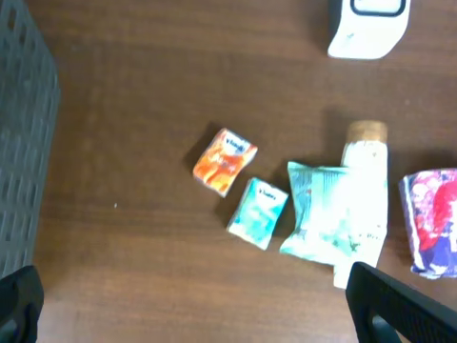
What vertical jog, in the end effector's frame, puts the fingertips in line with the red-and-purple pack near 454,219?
Down 0.133 m.
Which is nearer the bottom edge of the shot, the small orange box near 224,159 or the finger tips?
The finger tips.
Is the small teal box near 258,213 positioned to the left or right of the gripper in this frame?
Right.
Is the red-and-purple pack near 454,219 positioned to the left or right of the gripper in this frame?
Right.
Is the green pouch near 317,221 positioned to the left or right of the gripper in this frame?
Right.
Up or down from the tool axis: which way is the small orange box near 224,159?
Down.
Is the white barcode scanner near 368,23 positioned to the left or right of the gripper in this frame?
Right.
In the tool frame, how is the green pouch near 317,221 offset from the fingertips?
Right 0.142 m, down 0.141 m, forward 0.232 m.
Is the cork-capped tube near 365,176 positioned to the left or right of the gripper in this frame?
Right.
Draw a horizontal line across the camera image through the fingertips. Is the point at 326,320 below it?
Yes.
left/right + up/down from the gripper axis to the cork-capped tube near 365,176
Right 0.208 m, down 0.101 m.
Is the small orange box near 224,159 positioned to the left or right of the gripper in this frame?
Right.
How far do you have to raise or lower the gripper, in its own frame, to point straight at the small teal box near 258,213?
Down 0.141 m.
